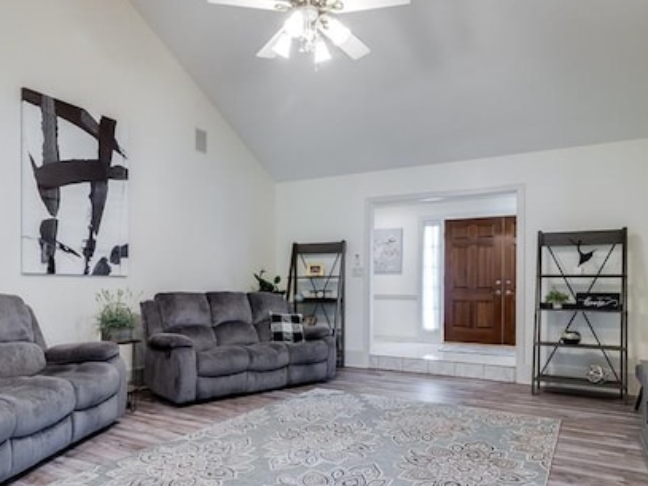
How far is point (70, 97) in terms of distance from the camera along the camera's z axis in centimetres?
427

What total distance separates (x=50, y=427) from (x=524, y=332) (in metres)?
4.84

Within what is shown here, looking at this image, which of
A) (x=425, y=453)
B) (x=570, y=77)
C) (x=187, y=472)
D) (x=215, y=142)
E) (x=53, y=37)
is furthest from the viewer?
(x=215, y=142)

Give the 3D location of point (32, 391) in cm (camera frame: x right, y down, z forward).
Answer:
(-172, 87, 269)

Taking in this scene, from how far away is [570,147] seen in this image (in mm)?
5636

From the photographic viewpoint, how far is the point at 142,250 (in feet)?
16.1

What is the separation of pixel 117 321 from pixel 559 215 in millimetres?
4703

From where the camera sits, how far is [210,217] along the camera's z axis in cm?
593

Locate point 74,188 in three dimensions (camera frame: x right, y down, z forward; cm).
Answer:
(-223, -48, 420)

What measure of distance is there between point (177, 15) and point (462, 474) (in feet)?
15.8

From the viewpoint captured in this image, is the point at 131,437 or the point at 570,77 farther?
the point at 570,77

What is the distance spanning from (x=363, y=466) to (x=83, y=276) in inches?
117

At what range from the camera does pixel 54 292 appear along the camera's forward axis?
401 centimetres

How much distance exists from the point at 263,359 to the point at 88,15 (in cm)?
364

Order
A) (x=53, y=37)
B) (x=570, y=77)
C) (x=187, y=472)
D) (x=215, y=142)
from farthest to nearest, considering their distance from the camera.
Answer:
(x=215, y=142), (x=570, y=77), (x=53, y=37), (x=187, y=472)

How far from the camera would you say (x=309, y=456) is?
304 centimetres

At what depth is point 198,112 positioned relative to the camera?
582 cm

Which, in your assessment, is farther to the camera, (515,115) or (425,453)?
(515,115)

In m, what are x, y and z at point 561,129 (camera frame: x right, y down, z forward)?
(2.42, -1.15, 5.46)

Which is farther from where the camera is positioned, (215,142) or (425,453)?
(215,142)

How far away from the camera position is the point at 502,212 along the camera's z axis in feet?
26.9

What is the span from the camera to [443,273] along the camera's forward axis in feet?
28.1

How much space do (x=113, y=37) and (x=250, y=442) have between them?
4.01 meters
